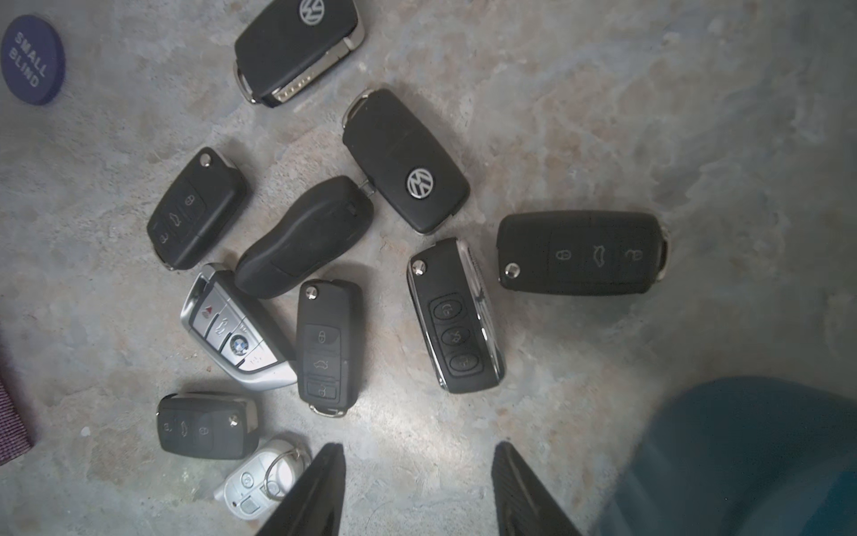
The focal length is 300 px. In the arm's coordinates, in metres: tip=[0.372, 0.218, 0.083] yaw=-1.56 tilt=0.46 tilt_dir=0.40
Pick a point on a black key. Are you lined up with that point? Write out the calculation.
Black key: pixel (406, 164)
Going straight down, the gripper lands at: (437, 388)
Offset right in the picture ≈ -0.015 m
Offset up in the picture ≈ 0.100 m
Picture right, in the arm's axes = (cos(yaw), sin(yaw)) = (cos(-1.56), sin(-1.56)) = (0.011, -1.000)
Picture up, in the arm's axes = (-sin(yaw), cos(yaw)) = (1.000, 0.011)
Move = offset right * picture right + offset up * picture up = -0.015 * (0.011, -1.000) + 0.100 * (1.000, 0.011) = (0.100, 0.016) m
Target = tip + move = (0.372, 0.218) + (0.100, 0.016) = (0.472, 0.234) m
Distance to move = sqrt(0.100^2 + 0.016^2) = 0.101 m
Lined up (within 0.02 m)? 0.101 >= 0.02, so no
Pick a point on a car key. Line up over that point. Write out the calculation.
Car key: pixel (567, 252)
Going straight down, the gripper lands at: (437, 388)
Offset right in the picture ≈ 0.057 m
Offset up in the picture ≈ 0.061 m
Picture right, in the arm's axes = (cos(yaw), sin(yaw)) = (cos(-1.56), sin(-1.56)) = (0.011, -1.000)
Picture up, in the arm's axes = (-sin(yaw), cos(yaw)) = (1.000, 0.011)
Move = offset right * picture right + offset up * picture up = 0.057 * (0.011, -1.000) + 0.061 * (1.000, 0.011) = (0.062, -0.056) m
Target = tip + move = (0.372, 0.218) + (0.062, -0.056) = (0.434, 0.162) m
Distance to move = sqrt(0.062^2 + (-0.056)^2) = 0.084 m
Lined up already (within 0.02 m)? 0.084 >= 0.02, so no
